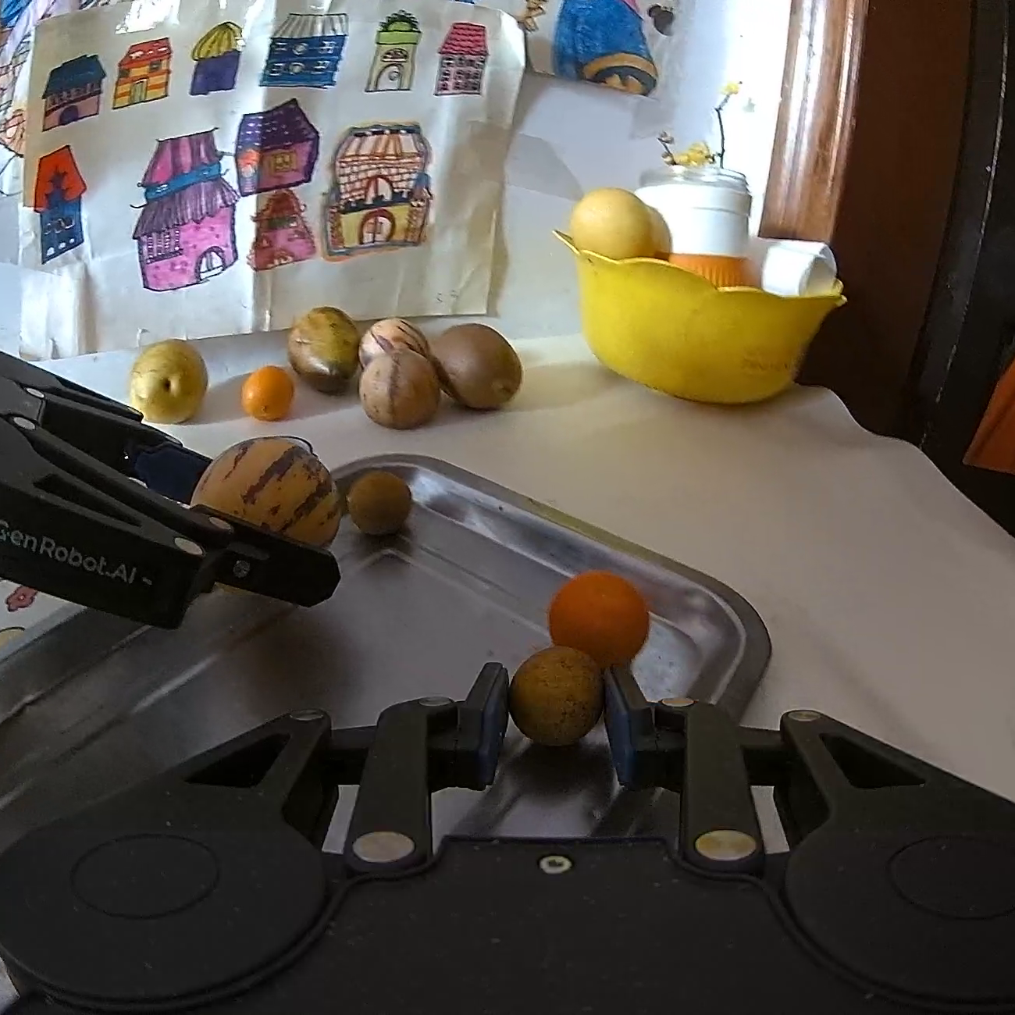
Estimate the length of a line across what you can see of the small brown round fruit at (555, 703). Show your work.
Actual span ~ 2.4 cm
Opposite edges: (555, 646), (555, 746)
Span in pixels = 746 - 646 = 100 px
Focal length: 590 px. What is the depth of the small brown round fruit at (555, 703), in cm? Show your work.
Depth = focal length * actual span / span in pixels = 590 * 2.4 / 100 = 14.2 cm
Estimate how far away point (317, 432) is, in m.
0.315
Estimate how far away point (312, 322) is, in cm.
34.4
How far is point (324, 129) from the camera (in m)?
0.304
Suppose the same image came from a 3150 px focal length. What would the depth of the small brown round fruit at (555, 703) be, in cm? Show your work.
Depth = focal length * actual span / span in pixels = 3150 * 2.4 / 100 = 75.6 cm
